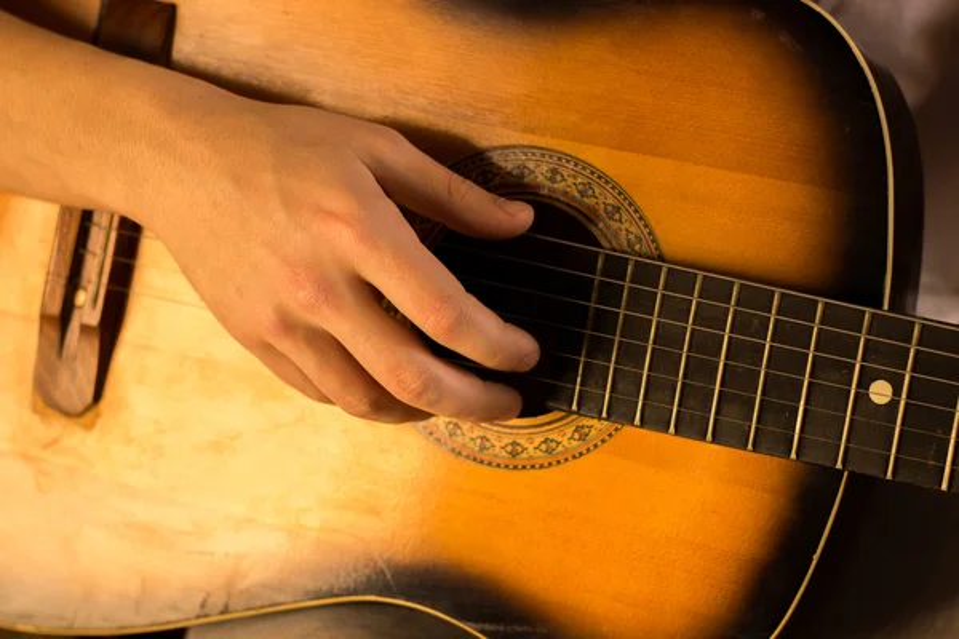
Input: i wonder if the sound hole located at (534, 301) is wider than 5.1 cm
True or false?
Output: True.
